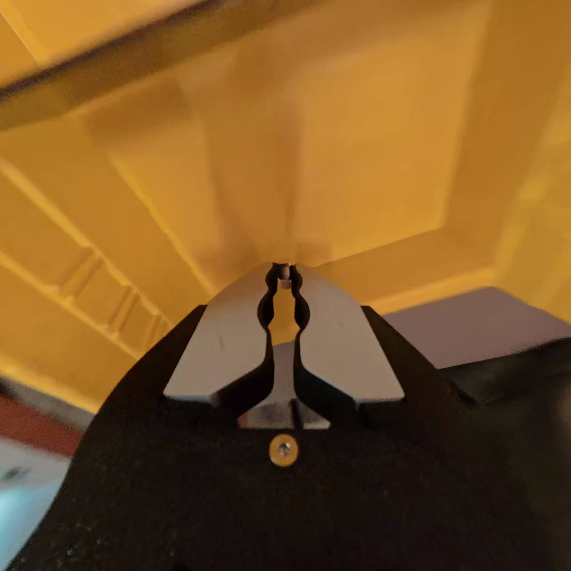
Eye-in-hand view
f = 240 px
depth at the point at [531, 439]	11.4 inches
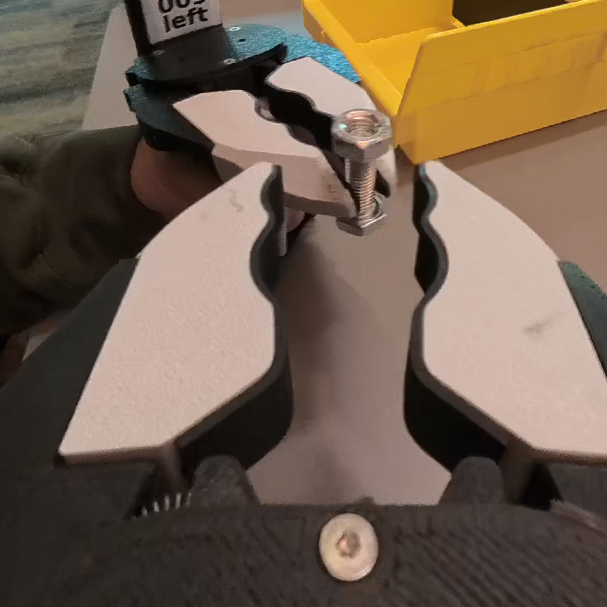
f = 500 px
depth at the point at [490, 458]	2.8 inches
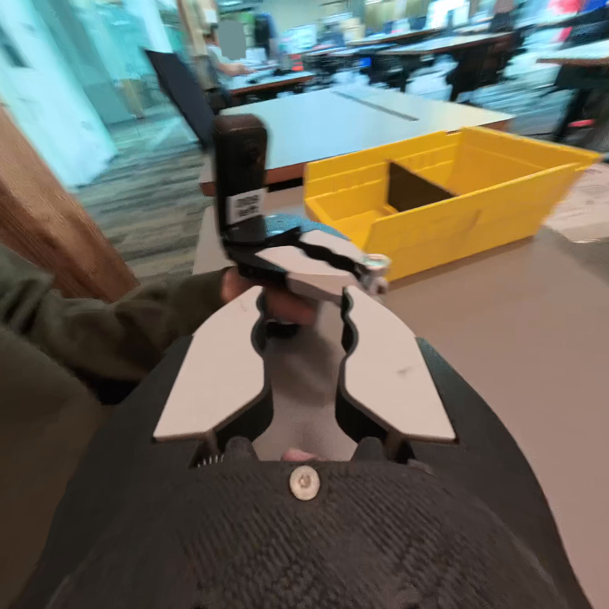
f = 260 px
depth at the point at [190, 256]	70.8 inches
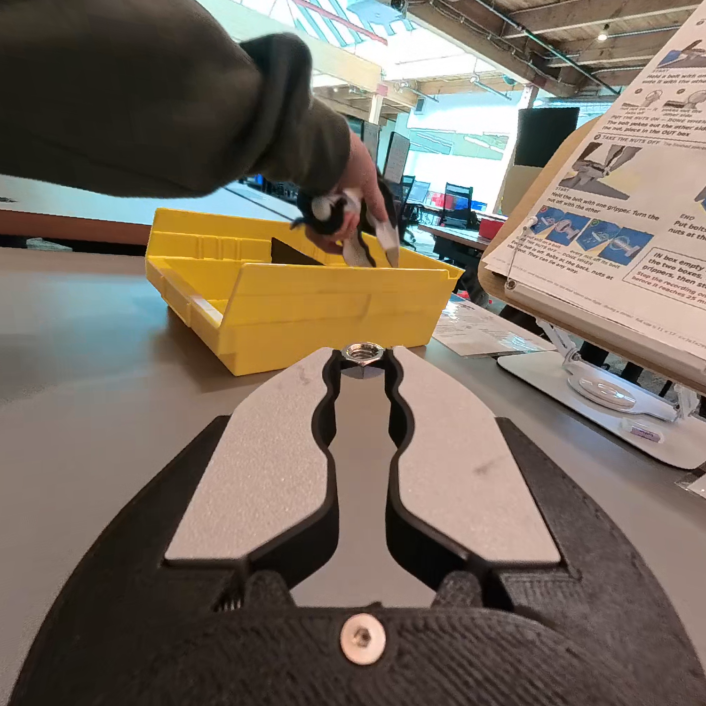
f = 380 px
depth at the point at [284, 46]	11.5 inches
